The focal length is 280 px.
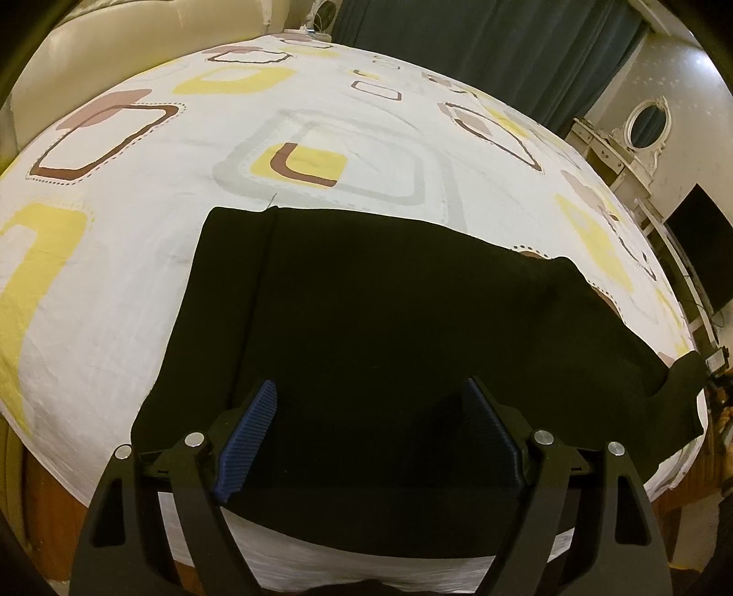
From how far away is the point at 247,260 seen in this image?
14.1cm

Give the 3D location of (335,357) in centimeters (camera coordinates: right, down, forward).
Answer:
(-1.6, 2.3, 12.8)

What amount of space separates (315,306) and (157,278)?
0.357 ft

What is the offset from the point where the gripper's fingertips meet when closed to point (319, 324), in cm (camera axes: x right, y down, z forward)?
(-2.4, -2.6, 0.4)

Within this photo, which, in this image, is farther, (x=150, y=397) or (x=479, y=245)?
(x=479, y=245)

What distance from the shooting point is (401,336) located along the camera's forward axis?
0.140 m

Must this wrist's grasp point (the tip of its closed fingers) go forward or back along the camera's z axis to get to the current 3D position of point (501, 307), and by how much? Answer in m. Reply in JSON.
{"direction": "forward", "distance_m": 0.033}

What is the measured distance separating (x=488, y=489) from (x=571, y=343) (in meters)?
0.133

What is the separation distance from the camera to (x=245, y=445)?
0.253ft

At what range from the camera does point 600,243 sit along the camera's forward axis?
400 millimetres

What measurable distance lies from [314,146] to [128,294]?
0.762ft

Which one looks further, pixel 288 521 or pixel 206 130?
pixel 206 130

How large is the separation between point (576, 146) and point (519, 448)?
3.339 metres

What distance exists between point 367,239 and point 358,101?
1.294 ft

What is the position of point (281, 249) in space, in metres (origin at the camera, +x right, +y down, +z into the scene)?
(-0.048, -0.032, 0.147)

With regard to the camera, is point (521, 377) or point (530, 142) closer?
point (521, 377)

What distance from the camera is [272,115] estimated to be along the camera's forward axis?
11.48 inches

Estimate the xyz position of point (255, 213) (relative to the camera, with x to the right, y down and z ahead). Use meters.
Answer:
(-0.070, -0.058, 0.156)

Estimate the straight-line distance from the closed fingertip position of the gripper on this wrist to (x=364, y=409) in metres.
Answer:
0.016

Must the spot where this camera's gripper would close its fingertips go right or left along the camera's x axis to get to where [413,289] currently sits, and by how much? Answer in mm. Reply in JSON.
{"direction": "right", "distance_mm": 25}

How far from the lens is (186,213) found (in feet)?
0.564

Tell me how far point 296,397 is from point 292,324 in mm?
36

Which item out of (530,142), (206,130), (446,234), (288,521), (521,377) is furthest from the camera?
(530,142)

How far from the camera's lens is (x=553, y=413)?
0.459 feet

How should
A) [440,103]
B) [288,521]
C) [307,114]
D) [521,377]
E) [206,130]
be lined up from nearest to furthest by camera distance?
[288,521] → [521,377] → [206,130] → [307,114] → [440,103]

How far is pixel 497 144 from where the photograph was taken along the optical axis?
482mm

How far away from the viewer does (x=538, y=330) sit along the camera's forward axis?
0.550ft
